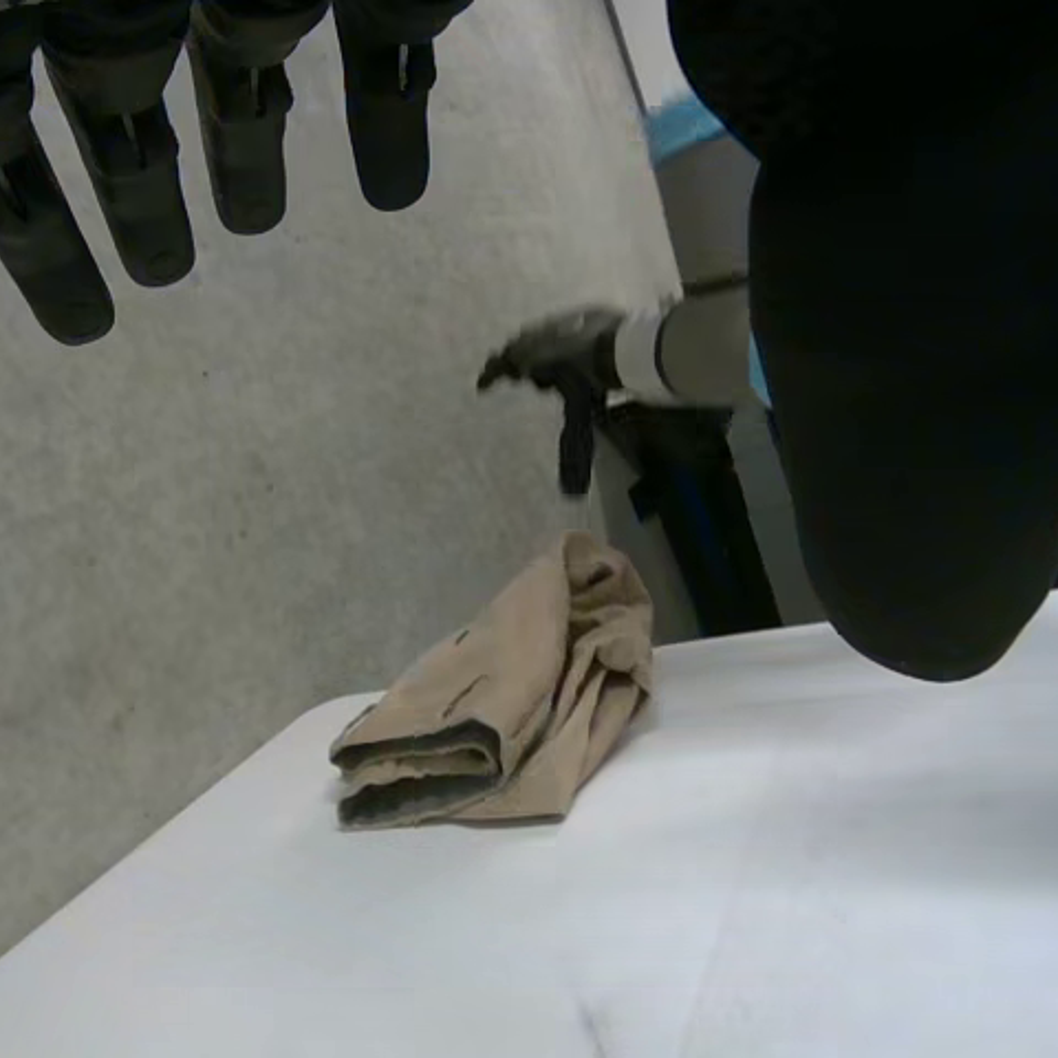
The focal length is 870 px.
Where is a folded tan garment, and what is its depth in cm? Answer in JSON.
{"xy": [503, 706], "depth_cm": 57.8}
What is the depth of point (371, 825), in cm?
61.2
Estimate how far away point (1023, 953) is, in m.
0.319
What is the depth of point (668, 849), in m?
0.463
